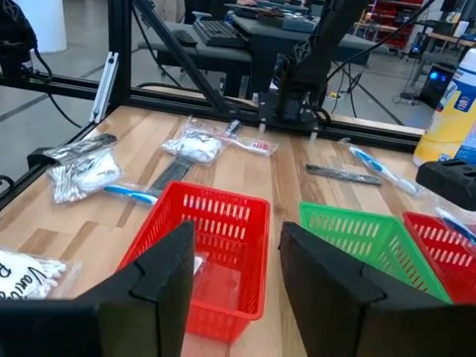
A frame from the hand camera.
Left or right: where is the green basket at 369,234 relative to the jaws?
right
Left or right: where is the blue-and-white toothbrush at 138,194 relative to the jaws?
left
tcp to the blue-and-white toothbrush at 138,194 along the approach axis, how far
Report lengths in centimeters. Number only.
27.8
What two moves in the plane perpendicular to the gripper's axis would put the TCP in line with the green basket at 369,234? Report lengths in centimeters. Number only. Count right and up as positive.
[16.8, -12.6]
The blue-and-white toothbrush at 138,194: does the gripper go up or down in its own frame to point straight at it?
down
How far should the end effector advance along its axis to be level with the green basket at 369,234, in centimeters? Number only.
21.7
